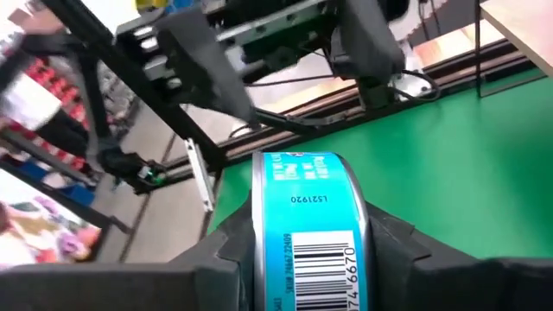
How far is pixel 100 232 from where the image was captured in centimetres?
207.3

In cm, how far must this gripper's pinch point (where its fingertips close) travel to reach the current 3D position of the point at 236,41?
11.5

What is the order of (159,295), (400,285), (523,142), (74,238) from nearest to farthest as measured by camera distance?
(159,295), (400,285), (523,142), (74,238)

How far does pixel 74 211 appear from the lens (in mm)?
2328

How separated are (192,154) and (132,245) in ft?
5.456

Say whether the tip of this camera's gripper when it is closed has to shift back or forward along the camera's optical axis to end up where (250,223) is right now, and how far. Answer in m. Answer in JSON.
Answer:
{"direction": "back", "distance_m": 0.030}

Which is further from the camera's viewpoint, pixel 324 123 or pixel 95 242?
pixel 95 242

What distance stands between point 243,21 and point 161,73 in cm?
6.1

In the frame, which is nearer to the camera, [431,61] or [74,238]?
[431,61]

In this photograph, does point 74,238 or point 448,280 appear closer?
point 448,280

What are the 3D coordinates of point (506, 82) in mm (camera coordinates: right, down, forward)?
(346, -114, 422)

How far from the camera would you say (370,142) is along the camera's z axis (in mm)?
481

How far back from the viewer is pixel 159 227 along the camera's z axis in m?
1.863

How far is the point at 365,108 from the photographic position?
512 mm

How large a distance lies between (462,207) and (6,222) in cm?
280.6

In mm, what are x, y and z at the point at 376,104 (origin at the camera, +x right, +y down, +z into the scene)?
(169, -92, 494)

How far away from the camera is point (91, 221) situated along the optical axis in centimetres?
224.9

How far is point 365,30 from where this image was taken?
0.129m

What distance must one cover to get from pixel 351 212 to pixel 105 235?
2.489m

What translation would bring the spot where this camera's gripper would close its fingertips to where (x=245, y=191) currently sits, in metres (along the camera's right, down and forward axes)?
(-0.079, 0.049, 0.441)

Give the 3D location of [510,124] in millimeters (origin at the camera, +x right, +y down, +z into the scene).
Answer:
(315, -44, 379)

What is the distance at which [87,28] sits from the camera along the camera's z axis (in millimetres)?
382

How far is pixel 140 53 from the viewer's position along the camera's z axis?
0.168 m

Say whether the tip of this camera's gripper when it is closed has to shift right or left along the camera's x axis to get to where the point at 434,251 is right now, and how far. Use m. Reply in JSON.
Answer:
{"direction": "right", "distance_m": 0.024}

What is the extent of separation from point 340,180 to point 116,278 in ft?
0.227

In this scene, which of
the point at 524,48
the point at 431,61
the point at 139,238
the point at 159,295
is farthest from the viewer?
the point at 139,238

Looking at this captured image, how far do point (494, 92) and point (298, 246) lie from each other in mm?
488
